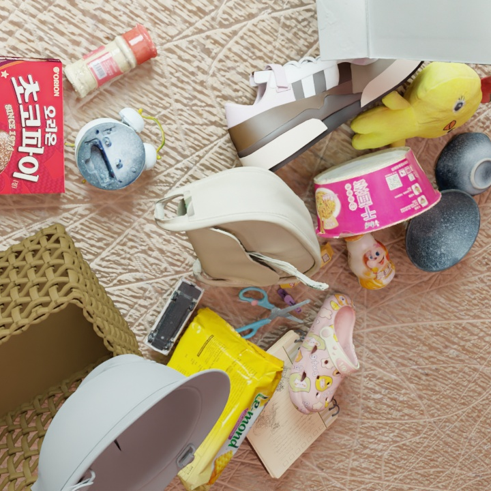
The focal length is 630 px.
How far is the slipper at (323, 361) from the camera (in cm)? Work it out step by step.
Opposite edges: (353, 305), (298, 410)
Physical span across the view ≈ 18.4 cm
Span in the image = √((353 - 298)² + (410 - 305)²) = 119 px
Distance from the camera = focal length · physical span / span in the image = 630 · 18.4 / 119 = 97.4 cm
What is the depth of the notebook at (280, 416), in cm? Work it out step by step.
Opposite edges: (293, 330), (274, 478)
Physical span across the view ≈ 24.1 cm
Span in the image = √((293 - 274)² + (478 - 330)²) = 149 px
Distance from the camera = focal length · physical span / span in the image = 630 · 24.1 / 149 = 101.9 cm
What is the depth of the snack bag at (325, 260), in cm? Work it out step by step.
Opposite edges: (283, 289), (330, 243)
Physical span across the view ≈ 9.9 cm
Span in the image = √((330 - 283)² + (289 - 243)²) = 66 px
Distance from the camera = focal length · physical span / span in the image = 630 · 9.9 / 66 = 94.5 cm
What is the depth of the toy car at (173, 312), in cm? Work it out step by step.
Opposite edges: (193, 283), (154, 350)
Physical span across the view ≈ 11.2 cm
Span in the image = √((193 - 154)² + (350 - 283)²) = 78 px
Distance from the camera = focal length · physical span / span in the image = 630 · 11.2 / 78 = 90.5 cm
